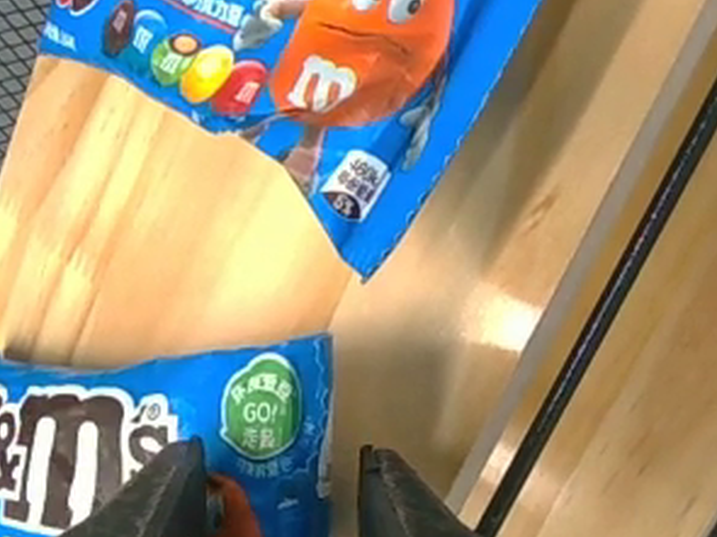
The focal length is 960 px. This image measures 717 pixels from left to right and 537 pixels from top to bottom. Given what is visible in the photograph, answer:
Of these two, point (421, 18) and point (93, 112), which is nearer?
point (421, 18)

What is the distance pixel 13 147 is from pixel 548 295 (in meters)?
0.147

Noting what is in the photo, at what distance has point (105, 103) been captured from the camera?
211mm

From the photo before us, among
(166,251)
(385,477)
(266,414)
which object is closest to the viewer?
(385,477)

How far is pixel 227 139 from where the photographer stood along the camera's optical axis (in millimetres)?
187

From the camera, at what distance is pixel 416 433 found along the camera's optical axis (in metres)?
0.154

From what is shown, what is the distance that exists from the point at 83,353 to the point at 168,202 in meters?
0.042

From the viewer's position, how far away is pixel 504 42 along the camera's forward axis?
0.413ft

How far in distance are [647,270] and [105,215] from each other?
0.163 meters

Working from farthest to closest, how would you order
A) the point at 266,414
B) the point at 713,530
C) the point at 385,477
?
the point at 713,530 → the point at 266,414 → the point at 385,477

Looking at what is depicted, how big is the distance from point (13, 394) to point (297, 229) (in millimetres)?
66

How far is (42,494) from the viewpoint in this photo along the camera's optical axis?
168 mm

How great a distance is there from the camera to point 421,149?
5.27 inches

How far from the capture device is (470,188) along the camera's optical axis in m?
0.153

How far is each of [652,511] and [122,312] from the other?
0.169m

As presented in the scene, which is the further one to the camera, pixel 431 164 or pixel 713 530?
pixel 713 530

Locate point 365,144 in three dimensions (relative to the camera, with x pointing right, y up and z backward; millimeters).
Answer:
(1, 17, -134)

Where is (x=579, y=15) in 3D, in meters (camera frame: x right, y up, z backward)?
(0.032, 0.037, -0.144)

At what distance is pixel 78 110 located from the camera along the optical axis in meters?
0.217

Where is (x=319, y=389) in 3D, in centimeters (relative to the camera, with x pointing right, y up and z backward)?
(-0.6, -1.8, -14.1)

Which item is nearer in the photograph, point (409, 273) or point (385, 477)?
point (385, 477)

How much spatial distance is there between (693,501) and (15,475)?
19.1cm

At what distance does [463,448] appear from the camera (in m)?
0.148
